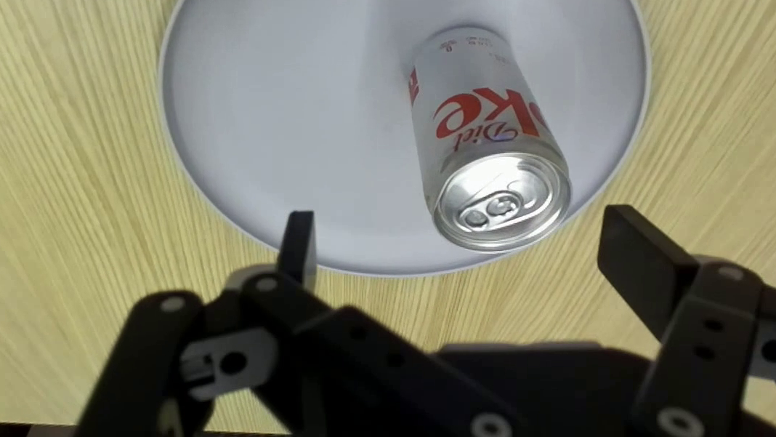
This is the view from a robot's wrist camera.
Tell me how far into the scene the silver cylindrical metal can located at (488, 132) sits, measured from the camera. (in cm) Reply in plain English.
In camera coordinates, the silver cylindrical metal can located at (488, 132) has a depth of 19.8 centimeters.
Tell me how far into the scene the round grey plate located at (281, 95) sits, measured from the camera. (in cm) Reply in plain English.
In camera coordinates, the round grey plate located at (281, 95) has a depth of 30.1 centimeters.
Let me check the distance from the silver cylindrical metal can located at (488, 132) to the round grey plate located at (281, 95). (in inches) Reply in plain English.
From the silver cylindrical metal can located at (488, 132) to the round grey plate located at (281, 95) it is 5.6 inches.
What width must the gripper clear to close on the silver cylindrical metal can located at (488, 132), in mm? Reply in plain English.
The width across the silver cylindrical metal can located at (488, 132) works out to 53 millimeters.
